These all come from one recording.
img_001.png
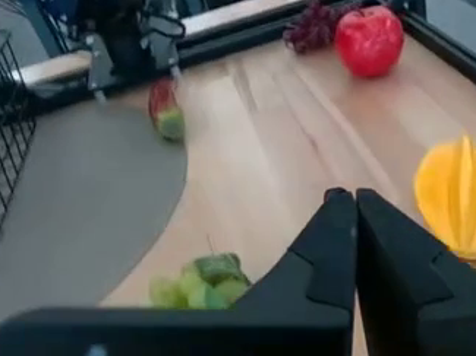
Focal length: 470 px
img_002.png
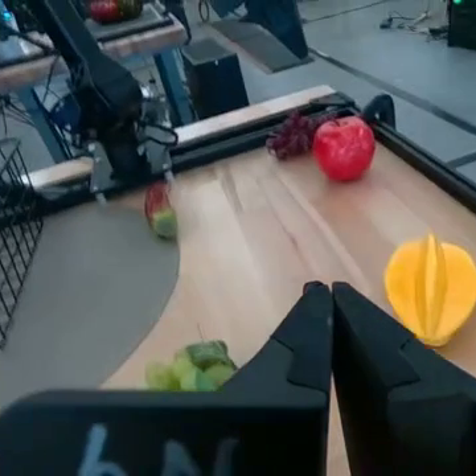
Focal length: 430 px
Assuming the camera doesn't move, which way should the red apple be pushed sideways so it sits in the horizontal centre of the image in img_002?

left

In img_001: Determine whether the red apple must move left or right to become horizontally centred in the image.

left

